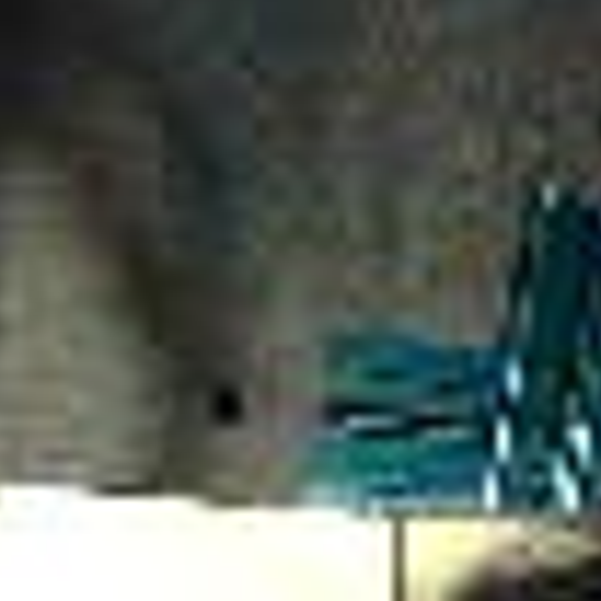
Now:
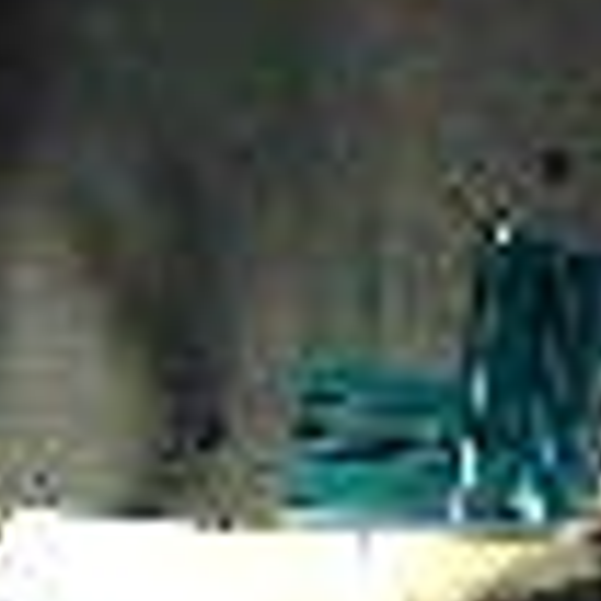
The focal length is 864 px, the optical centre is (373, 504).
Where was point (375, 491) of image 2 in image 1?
[403, 469]
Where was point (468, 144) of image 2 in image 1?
[510, 101]
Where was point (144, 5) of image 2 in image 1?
out of view
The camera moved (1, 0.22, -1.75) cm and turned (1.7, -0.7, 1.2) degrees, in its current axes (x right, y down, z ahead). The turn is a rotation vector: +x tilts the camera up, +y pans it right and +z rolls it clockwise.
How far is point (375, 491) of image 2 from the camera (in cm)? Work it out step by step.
In image 1: (403, 469)
Lens distortion: small
Without the rotation = (403, 469) rotated by (-1.7, 0.7, -1.2) degrees = (413, 494)
Parallax in x = 413 - 375 = 38 px
Pixels from centre = 413 - 373 = 40 px
Depth = (focal length × move right - pixels from centre × move ahead) / parallax = (864 × 1 - 40 × (-1.75)) / 38 = (864 - (-70)) / 38 = 934 / 38 = 24.6 cm
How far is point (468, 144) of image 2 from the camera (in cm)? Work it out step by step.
In image 1: (510, 101)
Lens distortion: too large to triangulate
Depth by eye ≈ 23.3 cm
